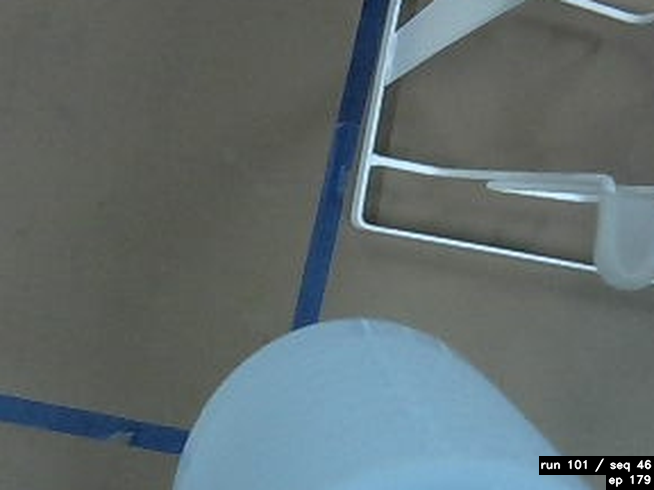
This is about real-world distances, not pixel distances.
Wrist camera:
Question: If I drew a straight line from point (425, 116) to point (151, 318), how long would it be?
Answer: 5.3 inches

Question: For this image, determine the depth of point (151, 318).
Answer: 16.2 inches

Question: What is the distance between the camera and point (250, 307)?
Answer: 16.4 inches

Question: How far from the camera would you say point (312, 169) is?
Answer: 16.5 inches

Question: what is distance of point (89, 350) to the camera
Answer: 16.0 inches

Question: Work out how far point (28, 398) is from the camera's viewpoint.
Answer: 15.9 inches

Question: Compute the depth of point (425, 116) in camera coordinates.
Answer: 16.7 inches

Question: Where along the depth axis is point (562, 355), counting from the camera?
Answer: 17.2 inches

